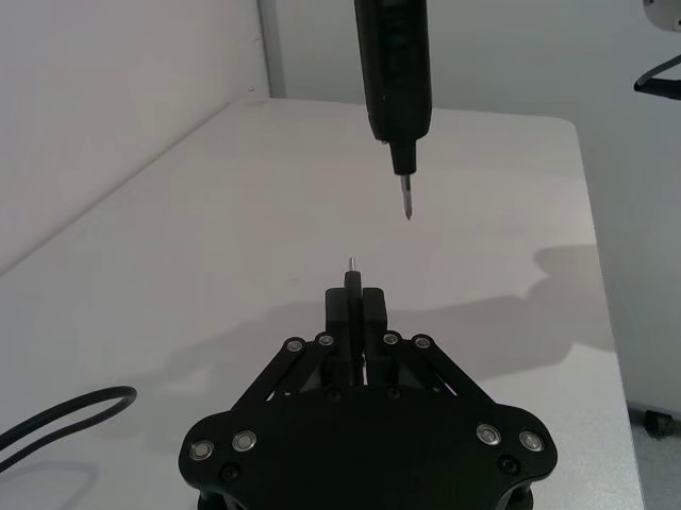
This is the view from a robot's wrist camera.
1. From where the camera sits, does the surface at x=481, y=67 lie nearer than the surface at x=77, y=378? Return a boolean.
False
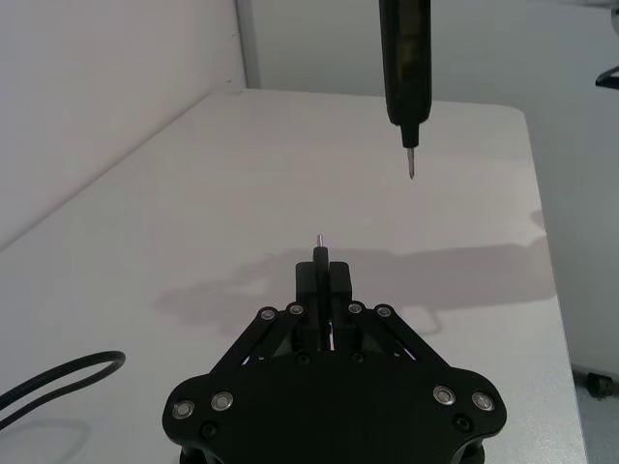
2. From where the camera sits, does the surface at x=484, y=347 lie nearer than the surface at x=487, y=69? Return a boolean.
True
